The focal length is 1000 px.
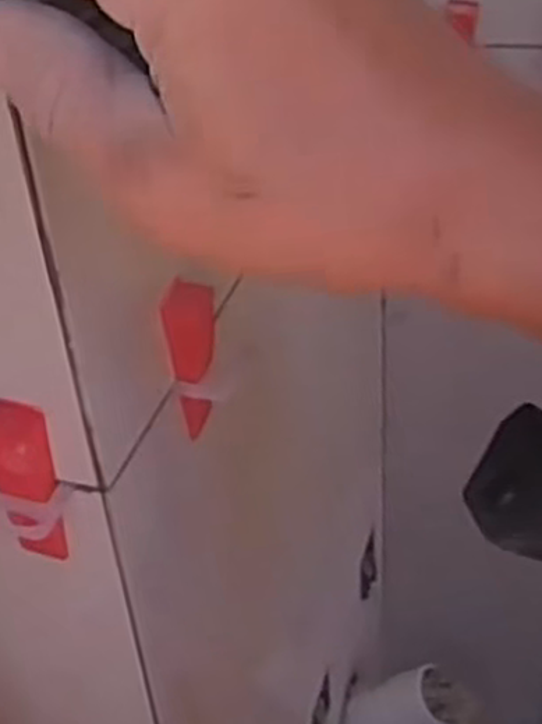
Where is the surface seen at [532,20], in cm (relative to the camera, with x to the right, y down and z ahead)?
(16.0, -21.0, 63.0)

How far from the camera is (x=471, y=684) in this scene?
112.4 cm

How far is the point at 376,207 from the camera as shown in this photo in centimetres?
19.5

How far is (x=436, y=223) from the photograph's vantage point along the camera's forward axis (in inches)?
7.79

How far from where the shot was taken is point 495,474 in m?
0.256

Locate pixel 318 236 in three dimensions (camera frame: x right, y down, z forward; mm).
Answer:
(9, -25, 199)

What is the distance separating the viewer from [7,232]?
0.298m

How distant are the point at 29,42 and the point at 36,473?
18.2cm

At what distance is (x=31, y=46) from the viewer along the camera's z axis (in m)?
0.208

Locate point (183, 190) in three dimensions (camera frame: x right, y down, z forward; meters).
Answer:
(-0.017, -0.033, 0.194)

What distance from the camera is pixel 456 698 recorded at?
0.829 m

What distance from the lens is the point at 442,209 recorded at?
19.6 centimetres

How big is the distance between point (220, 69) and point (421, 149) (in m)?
0.041

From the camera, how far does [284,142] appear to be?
0.187 meters

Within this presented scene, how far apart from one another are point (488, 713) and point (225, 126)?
41.60 inches
